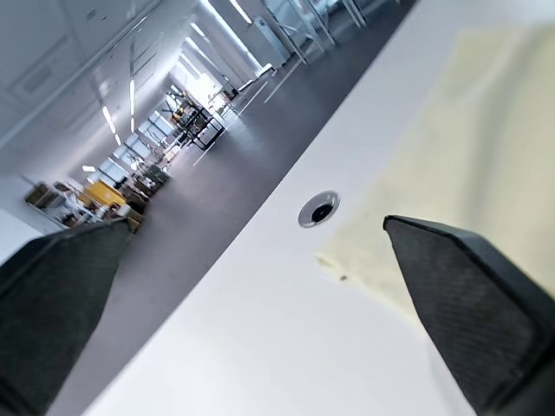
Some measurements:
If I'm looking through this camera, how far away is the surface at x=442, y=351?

0.067 meters

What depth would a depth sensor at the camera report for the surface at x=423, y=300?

0.075 meters

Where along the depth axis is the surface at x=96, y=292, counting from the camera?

0.075 meters

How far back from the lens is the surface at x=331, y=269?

0.278 meters

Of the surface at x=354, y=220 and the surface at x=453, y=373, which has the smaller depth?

the surface at x=453, y=373

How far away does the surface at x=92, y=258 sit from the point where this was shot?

0.074 meters

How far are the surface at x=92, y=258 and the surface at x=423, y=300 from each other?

0.094 meters

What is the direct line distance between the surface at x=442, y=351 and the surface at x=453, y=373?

0.005 meters

